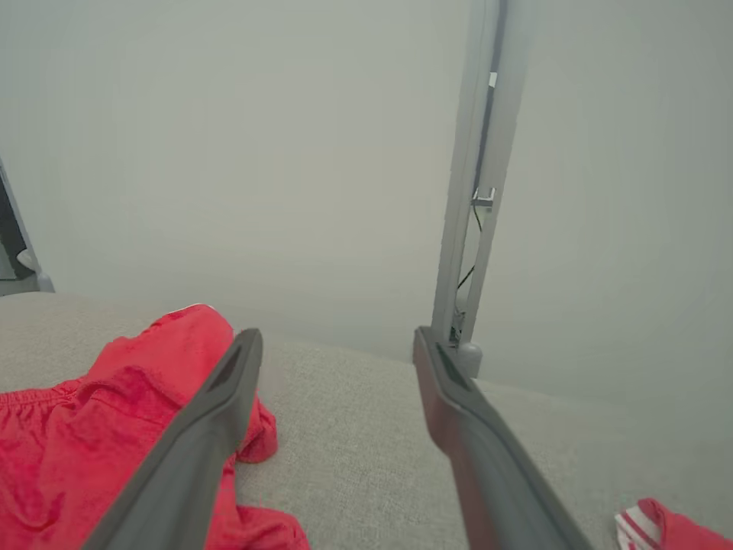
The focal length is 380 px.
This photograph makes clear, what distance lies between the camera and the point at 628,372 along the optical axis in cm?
58.8

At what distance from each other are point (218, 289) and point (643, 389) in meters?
0.752

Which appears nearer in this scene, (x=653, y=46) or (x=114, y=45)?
(x=653, y=46)

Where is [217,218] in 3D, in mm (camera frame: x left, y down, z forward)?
(275, -105, 684)

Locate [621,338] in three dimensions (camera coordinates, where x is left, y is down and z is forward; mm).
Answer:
(-373, 94, 575)

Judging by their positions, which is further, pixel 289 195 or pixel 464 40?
pixel 289 195

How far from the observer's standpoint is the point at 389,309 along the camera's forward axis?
66.1 centimetres

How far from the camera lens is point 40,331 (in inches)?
15.80

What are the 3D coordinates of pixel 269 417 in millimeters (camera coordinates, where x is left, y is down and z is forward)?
(70, 102, 257)

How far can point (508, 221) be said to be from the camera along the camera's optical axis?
22.32 inches

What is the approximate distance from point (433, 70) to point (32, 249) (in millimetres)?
981

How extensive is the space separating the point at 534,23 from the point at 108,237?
834mm

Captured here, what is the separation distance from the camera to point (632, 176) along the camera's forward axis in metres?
0.504

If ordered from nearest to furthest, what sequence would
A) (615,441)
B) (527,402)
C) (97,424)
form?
(97,424), (615,441), (527,402)

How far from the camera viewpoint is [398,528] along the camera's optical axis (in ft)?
0.701

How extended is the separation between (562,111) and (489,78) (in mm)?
100

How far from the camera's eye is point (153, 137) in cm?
65.6

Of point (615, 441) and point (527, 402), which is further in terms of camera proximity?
point (527, 402)

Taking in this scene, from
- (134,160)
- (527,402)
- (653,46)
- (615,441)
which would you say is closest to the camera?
(615,441)

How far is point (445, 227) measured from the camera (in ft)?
1.938

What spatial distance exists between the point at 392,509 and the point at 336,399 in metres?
0.112

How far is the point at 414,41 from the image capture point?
514 millimetres

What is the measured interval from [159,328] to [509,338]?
52.3 cm
